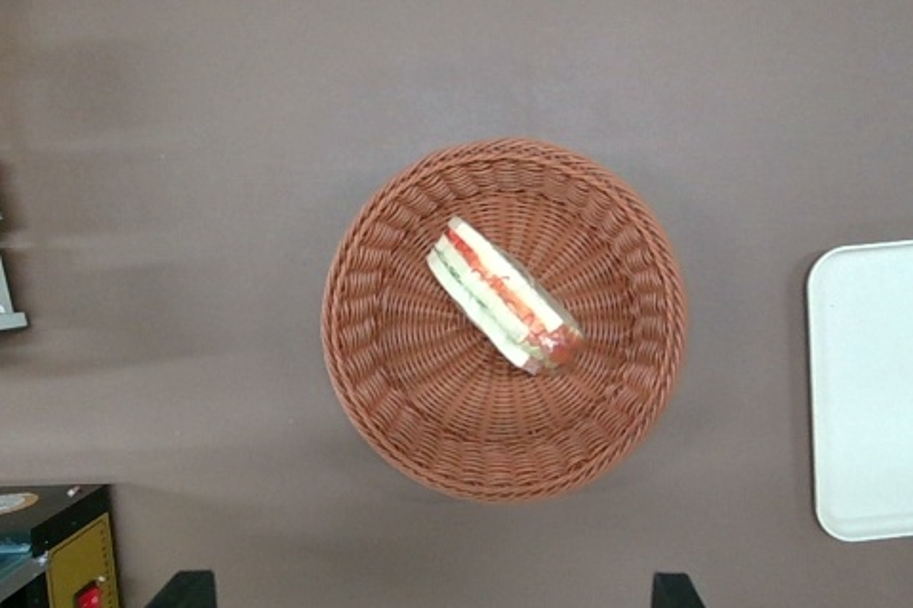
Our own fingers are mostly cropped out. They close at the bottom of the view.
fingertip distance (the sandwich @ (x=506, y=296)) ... 39.3 cm
